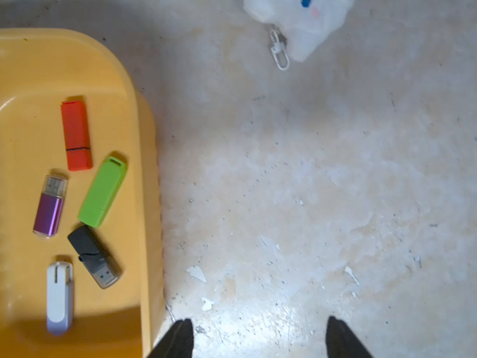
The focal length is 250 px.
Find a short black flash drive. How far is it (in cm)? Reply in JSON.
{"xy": [94, 258], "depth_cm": 21.9}
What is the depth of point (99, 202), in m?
0.220
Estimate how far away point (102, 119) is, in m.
0.224
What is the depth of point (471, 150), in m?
0.238
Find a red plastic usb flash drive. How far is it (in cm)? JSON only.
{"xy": [77, 141], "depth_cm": 21.8}
